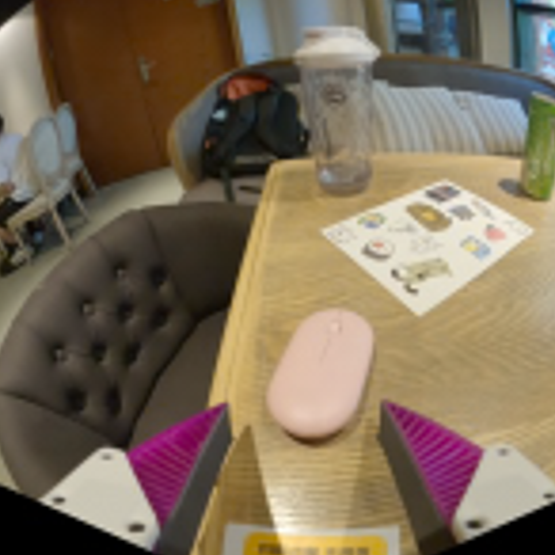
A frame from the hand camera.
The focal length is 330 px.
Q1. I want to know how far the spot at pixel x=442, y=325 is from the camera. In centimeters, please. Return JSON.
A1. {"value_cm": 24.3}

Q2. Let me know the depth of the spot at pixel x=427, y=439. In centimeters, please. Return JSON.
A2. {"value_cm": 10.8}

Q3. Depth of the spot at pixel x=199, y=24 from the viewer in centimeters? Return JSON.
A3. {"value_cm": 220.6}

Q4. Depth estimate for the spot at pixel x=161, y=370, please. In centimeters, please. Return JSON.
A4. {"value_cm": 59.9}

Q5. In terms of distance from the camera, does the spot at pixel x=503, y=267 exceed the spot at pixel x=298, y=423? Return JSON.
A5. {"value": true}

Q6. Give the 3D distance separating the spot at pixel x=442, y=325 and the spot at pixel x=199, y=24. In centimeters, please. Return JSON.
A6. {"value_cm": 309.9}

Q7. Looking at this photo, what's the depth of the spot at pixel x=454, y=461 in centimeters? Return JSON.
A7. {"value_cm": 8.8}

